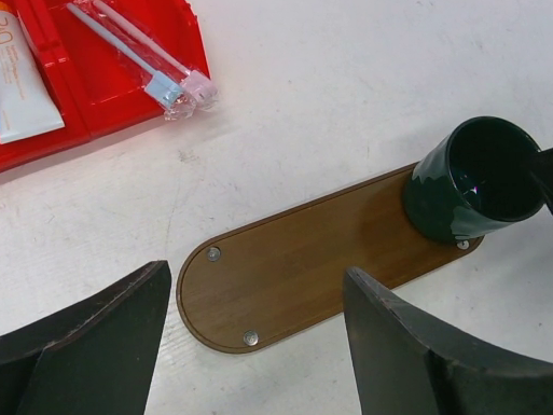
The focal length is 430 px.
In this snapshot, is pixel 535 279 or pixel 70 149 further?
pixel 535 279

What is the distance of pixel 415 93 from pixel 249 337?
327 millimetres

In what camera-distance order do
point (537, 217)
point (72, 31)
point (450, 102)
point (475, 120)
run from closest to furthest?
point (475, 120), point (72, 31), point (537, 217), point (450, 102)

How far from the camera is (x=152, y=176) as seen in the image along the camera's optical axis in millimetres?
397

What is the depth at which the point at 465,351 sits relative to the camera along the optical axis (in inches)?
2.93

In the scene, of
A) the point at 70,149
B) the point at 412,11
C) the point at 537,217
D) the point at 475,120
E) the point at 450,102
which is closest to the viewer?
the point at 475,120

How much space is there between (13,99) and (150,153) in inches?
4.68

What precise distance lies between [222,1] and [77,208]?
0.922 feet

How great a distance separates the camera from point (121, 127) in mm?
395

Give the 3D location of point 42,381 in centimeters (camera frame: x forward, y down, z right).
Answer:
(6.8, 2.9, -3.9)

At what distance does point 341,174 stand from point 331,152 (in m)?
0.025

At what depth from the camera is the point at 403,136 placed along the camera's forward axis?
46.1cm

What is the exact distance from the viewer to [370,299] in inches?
4.25

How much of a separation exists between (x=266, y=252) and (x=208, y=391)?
12.5 centimetres

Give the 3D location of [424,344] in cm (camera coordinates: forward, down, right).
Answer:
(7.9, 2.6, 2.8)

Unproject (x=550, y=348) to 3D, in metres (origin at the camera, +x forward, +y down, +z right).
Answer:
(0.405, 0.137, 0.265)

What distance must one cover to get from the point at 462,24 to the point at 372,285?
0.522 m

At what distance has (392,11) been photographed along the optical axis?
52.0 cm

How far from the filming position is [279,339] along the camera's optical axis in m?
0.343

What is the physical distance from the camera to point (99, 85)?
0.412m

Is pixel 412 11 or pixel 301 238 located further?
pixel 412 11

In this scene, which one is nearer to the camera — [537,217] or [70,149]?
[70,149]

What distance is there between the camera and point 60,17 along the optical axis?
0.427 metres
